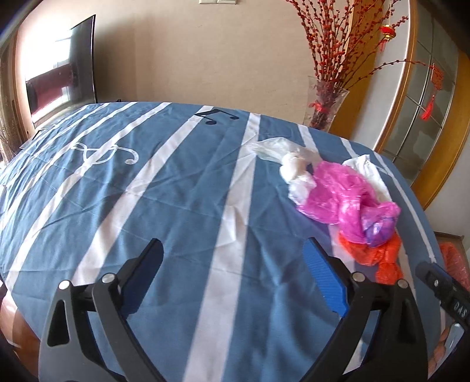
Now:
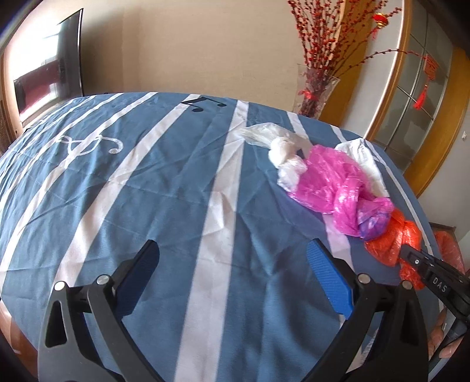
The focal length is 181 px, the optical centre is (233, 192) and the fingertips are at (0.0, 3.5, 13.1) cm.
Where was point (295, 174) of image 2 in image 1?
[305, 190]
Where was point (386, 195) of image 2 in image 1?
[391, 202]
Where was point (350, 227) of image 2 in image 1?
[355, 235]
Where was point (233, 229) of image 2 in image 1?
[244, 241]
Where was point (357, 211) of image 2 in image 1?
[360, 218]
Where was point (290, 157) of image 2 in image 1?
[300, 173]
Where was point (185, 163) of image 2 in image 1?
[199, 177]
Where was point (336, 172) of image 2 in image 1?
[340, 184]
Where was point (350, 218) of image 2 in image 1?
[354, 226]
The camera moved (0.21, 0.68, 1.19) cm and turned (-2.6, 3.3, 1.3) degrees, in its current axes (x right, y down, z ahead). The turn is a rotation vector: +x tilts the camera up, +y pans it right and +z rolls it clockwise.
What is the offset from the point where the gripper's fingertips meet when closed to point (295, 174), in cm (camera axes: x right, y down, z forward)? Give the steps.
Match in image 1: (305, 190)
Lens distortion: small
Without the rotation = (305, 190) rotated by (2.6, -3.3, -1.3) degrees = (293, 180)
Shift in y = 180 - 174 = 6 px, too small to triangulate
Estimated depth ≈ 20.0 cm
Right of the camera ≈ 7.1 cm
Down from the camera ≈ -2.0 cm
From the fingertips = (right, down, depth) - fingertips = (7.1, -2.0, 20.0) - (0.0, 3.5, 13.1) = (7.1, -5.5, 6.9) cm
Between the fingers? no
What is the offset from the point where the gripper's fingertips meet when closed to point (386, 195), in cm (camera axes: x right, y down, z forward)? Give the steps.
Match in image 1: (391, 202)
Lens distortion: too large to triangulate
Estimated depth ≈ 21.5 cm
Right of the camera ≈ 24.7 cm
Down from the camera ≈ 0.5 cm
From the fingertips = (right, down, depth) - fingertips = (24.7, 0.5, 21.5) - (0.0, 3.5, 13.1) = (24.7, -3.0, 8.4) cm
Between the fingers? no
